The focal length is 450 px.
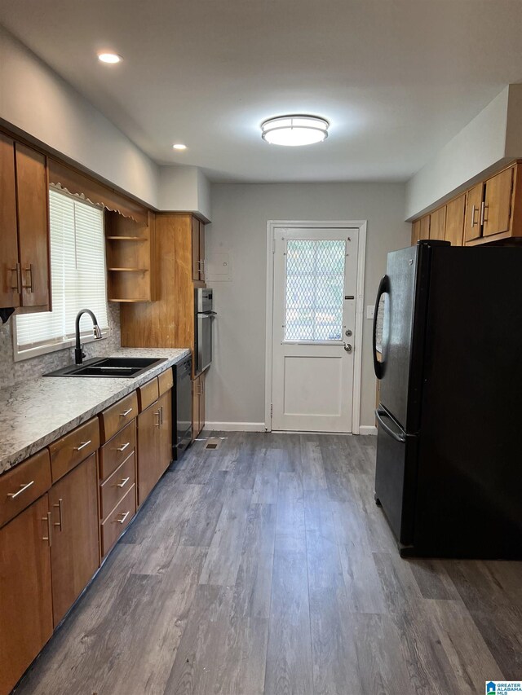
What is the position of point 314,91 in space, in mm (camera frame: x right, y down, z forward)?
(275, -1319, 2342)

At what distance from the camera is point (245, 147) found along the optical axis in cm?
327

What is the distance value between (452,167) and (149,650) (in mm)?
3192

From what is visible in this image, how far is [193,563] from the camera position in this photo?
2391 mm

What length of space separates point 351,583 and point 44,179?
247 cm

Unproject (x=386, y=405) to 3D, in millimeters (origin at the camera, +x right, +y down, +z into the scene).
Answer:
(789, 365, 2863)

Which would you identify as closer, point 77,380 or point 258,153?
point 77,380

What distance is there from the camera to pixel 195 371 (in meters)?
4.04

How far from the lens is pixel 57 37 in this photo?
6.06ft

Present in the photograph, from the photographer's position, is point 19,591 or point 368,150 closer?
point 19,591

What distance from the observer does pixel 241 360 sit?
181 inches

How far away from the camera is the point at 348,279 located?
4406 millimetres

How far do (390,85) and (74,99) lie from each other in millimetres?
1598

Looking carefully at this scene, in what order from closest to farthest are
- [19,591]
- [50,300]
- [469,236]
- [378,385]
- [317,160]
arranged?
1. [19,591]
2. [50,300]
3. [469,236]
4. [317,160]
5. [378,385]

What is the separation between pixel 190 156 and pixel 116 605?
9.95 ft

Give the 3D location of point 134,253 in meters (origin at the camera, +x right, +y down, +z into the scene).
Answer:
(-1.06, -0.78, 3.80)

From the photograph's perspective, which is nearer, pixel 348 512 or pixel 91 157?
pixel 91 157

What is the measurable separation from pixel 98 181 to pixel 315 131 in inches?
53.4

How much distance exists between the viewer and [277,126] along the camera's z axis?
2.76 meters

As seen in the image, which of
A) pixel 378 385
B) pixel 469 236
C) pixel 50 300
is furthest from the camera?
pixel 378 385

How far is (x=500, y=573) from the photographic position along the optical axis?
92.5 inches

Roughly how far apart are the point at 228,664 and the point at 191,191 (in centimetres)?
328

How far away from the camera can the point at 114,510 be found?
7.72 feet
